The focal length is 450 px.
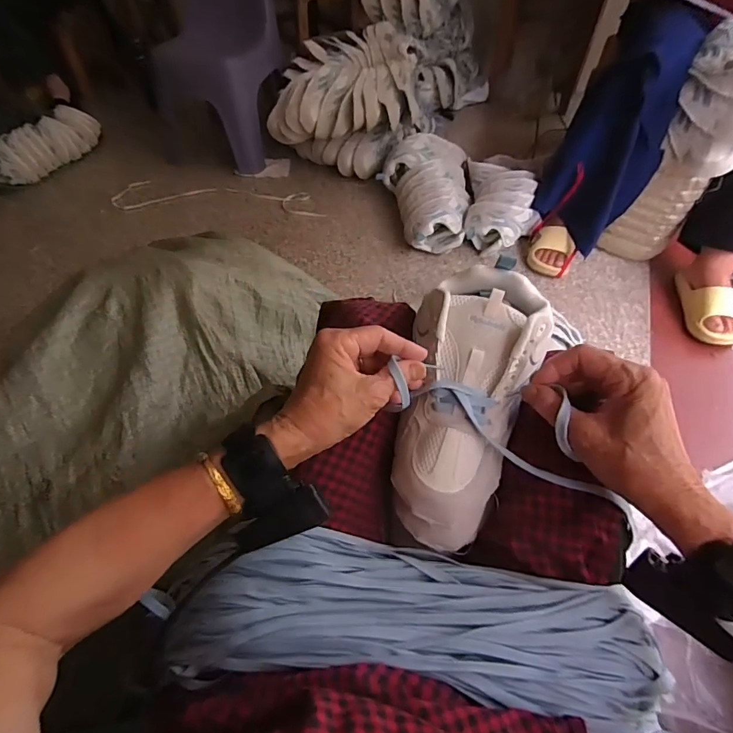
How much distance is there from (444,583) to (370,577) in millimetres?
57

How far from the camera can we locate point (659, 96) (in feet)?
3.058

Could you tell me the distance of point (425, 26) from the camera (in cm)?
144.9

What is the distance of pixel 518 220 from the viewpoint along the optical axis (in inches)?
44.55

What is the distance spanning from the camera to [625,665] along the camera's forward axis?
1.039 ft

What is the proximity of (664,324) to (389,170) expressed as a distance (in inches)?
31.99

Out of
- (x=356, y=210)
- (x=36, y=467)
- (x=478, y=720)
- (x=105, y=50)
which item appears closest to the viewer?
(x=478, y=720)

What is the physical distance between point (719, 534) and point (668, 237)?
1089 mm

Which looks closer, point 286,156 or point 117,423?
point 117,423

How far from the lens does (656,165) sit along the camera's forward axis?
100.5cm

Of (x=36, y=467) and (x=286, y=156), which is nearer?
(x=36, y=467)

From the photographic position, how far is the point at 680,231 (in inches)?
44.35

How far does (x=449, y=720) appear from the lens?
0.268 m

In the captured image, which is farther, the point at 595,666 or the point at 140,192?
the point at 140,192

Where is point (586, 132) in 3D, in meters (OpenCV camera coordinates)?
(0.501, -0.540, 1.053)

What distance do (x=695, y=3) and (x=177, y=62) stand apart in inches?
50.52

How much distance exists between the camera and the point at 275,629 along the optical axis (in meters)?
0.330

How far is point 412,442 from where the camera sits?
15.53 inches

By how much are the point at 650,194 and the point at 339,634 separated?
115.2cm

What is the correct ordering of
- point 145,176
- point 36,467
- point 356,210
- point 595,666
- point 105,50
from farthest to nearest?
1. point 105,50
2. point 145,176
3. point 356,210
4. point 36,467
5. point 595,666

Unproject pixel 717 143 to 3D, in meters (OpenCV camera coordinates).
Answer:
(0.682, -0.438, 0.913)

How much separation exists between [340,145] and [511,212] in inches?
23.82

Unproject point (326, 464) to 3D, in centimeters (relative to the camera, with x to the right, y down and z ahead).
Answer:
(-3.7, 8.6, 39.4)
